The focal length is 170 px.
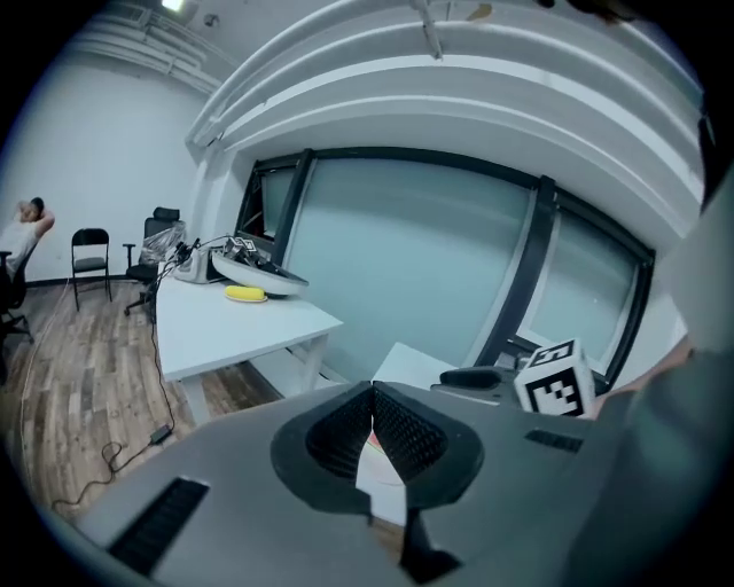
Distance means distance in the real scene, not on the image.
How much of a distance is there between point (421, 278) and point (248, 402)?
1.341 m

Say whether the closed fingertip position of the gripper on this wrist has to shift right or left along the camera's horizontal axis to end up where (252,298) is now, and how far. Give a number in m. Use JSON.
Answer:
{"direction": "left", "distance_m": 0.461}

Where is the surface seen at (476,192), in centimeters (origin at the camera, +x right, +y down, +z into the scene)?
(59.2, -55.9, 78.1)

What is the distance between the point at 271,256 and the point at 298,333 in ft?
3.681

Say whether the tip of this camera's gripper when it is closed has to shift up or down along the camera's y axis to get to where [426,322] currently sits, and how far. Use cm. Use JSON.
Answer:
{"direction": "down", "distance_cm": 11.7}

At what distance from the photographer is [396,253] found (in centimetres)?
100.9

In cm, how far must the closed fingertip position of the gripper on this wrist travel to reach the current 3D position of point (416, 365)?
56.0

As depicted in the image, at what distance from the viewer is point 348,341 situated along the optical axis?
3.979 ft

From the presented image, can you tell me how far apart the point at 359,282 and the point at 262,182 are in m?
1.800

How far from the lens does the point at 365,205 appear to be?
1066 mm

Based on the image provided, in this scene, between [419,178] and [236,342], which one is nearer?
[236,342]

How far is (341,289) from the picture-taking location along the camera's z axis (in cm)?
119.6

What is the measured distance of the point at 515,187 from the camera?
2.244ft

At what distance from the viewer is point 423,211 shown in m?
0.917

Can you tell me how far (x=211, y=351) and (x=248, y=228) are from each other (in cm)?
202.0

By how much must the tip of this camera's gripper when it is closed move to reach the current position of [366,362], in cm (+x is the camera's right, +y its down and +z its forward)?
(-2.4, 43.6, 105.6)

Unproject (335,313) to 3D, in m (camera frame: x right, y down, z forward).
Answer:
(-0.241, 0.147, 1.236)

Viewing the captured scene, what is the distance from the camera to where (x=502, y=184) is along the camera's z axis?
0.712 metres

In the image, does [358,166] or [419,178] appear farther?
[358,166]

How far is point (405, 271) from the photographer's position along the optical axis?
995mm

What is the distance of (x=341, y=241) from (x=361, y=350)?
774 millimetres

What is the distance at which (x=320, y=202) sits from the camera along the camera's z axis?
121.9 cm

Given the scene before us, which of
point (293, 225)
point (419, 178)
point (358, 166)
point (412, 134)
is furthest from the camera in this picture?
point (293, 225)

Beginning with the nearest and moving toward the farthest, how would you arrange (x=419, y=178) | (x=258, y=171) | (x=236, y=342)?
(x=236, y=342), (x=419, y=178), (x=258, y=171)

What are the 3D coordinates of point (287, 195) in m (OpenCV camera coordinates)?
(-0.676, -0.816, 1.249)

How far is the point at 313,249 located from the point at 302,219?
0.983 feet
